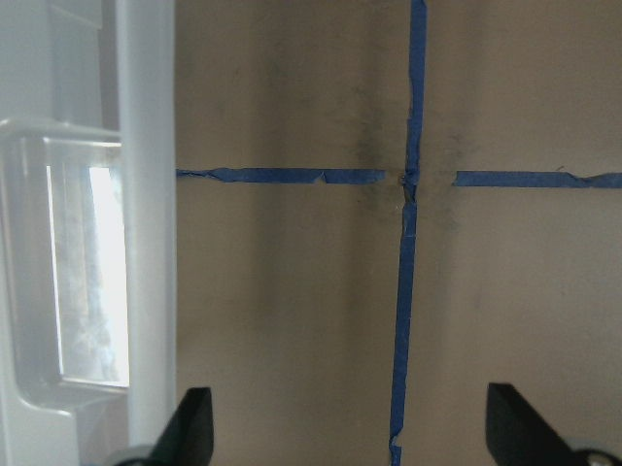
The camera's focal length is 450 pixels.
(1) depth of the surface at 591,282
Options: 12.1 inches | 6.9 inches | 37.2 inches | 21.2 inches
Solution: 12.1 inches
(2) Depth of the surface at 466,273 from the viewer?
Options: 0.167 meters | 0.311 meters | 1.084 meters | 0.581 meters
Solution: 0.311 meters
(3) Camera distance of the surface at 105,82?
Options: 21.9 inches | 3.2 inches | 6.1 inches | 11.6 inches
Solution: 11.6 inches
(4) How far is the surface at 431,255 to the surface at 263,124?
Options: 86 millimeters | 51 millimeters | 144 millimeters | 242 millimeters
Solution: 144 millimeters
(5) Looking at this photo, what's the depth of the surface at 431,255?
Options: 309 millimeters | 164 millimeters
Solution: 309 millimeters
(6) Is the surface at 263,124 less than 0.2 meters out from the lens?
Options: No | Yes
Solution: No
